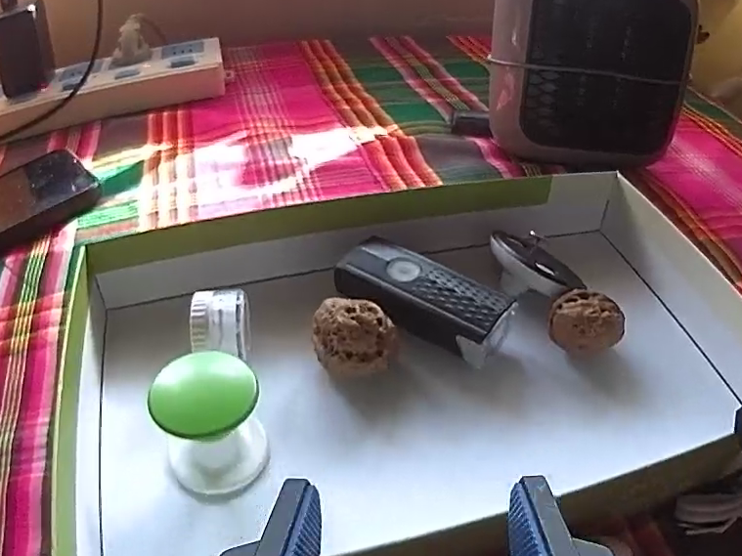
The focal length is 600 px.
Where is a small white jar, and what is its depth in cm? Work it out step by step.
Pixel: (218, 320)
Opposite edges: (188, 325), (248, 324)
Apparent size = √((248 - 188)² + (325 - 324)²) = 60 px
Real size ≈ 2.1 cm
Depth = focal length · real size / apparent size = 600 · 2.1 / 60 = 21.0 cm
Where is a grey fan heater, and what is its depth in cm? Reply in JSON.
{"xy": [594, 44], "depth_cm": 28.6}
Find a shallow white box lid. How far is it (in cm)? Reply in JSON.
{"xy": [414, 449], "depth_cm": 19.6}
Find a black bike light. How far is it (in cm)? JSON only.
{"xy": [425, 300], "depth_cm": 21.5}
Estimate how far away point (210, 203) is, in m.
0.291
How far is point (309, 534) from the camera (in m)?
0.108
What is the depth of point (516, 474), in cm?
19.2
